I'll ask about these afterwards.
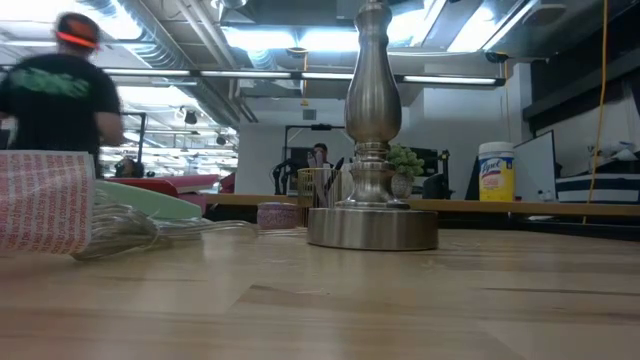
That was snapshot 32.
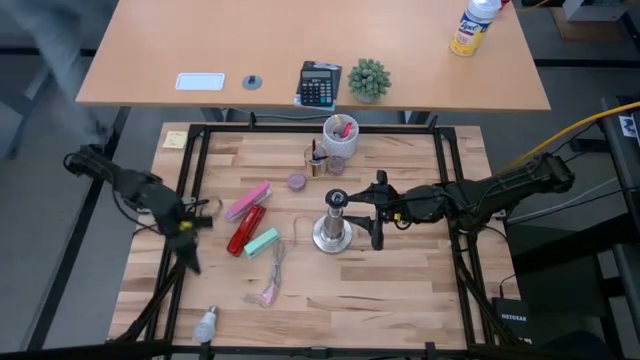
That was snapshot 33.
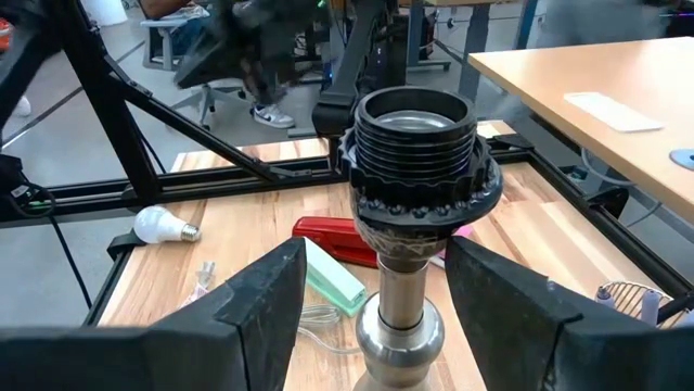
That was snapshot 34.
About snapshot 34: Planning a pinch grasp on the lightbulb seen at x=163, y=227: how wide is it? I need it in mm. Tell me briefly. Somewhere near 49mm.
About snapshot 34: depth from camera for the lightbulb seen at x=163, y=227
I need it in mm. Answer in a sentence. It's about 522mm away.
